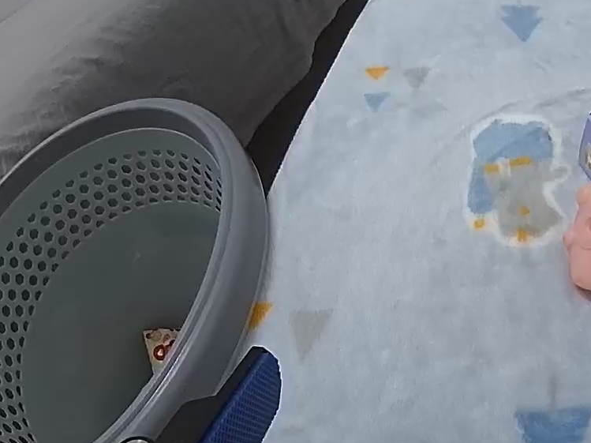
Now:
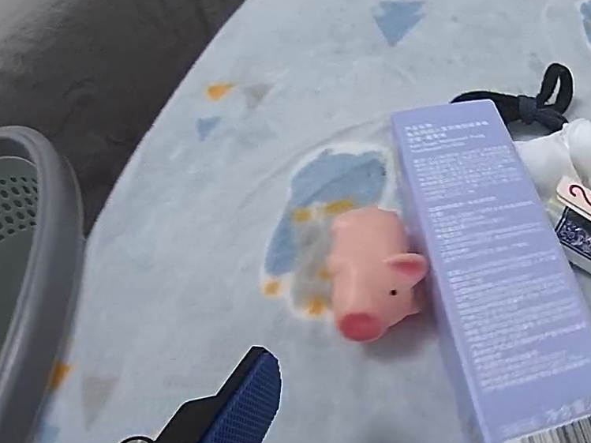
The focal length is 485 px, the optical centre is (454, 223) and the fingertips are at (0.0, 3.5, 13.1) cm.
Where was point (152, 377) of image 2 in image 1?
[372, 307]
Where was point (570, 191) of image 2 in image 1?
out of view
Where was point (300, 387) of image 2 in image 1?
[520, 299]
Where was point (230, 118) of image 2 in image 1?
[397, 94]
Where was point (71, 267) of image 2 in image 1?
[261, 218]
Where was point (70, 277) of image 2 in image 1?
[262, 227]
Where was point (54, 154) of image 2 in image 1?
[218, 120]
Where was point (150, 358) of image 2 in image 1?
[367, 292]
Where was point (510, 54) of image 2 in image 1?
out of view
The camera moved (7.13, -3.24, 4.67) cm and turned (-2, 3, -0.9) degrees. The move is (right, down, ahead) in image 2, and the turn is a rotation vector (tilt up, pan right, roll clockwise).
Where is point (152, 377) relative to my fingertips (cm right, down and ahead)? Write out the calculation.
In image 1: (372, 307)
Lens distortion: too large to triangulate
Depth by eye ~ 15.4 cm
Right of the camera ~ -11.7 cm
Down from the camera ~ 5.9 cm
From the fingertips = (right, down, depth) - fingertips = (-11.7, 5.9, 15.4) - (0.0, 3.5, 13.1) = (-11.7, 2.4, 2.3) cm
Would closing now pinch that exact spot? no
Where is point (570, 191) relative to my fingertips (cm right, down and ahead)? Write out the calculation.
In image 1: out of view, so can't triangulate
Depth by eye ~ 17.4 cm
Right of the camera = (x - centre x) * depth / focal length = (570 - 454) * 17.4 / 485 = 4.2 cm
Down from the camera = (y - centre y) * depth / focal length = (191 - 223) * 17.4 / 485 = -1.1 cm
From the fingertips = (right, down, depth) - fingertips = (4.2, -1.1, 17.4) - (0.0, 3.5, 13.1) = (4.2, -4.6, 4.3) cm
Would closing now pinch that exact spot? no
